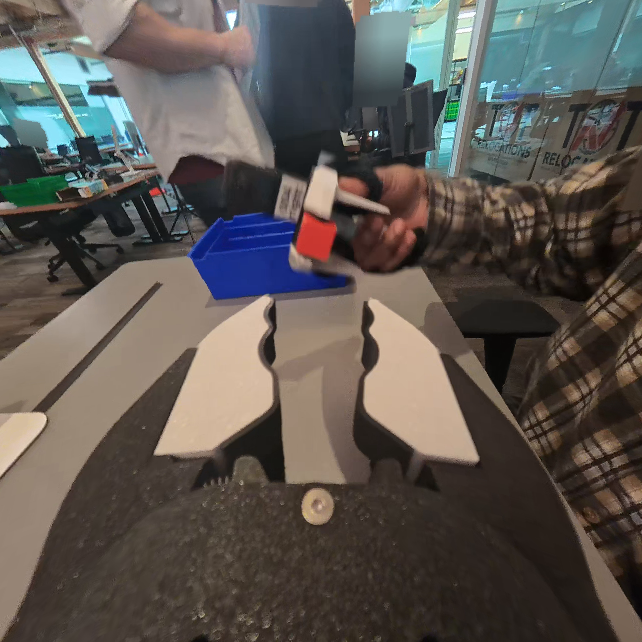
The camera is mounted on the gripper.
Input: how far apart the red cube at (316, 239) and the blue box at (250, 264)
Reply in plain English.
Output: distance from the red cube at (316, 239) to the blue box at (250, 264) is roughly 355 millimeters
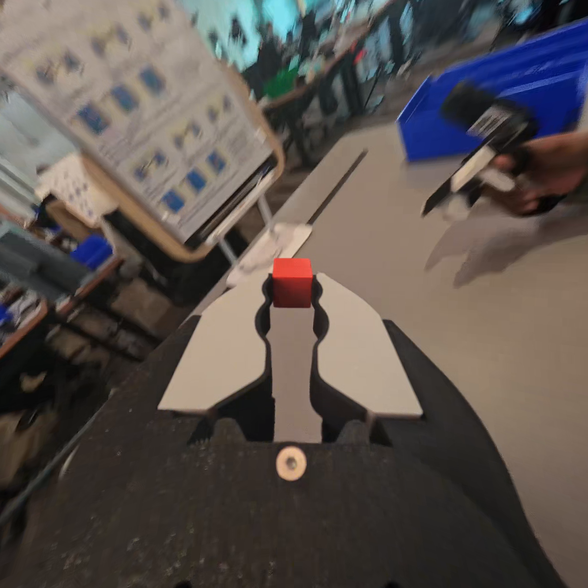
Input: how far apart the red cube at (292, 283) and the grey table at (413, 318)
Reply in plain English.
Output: distance from the red cube at (292, 283) to the grey table at (413, 318) is roughly 298 millimeters
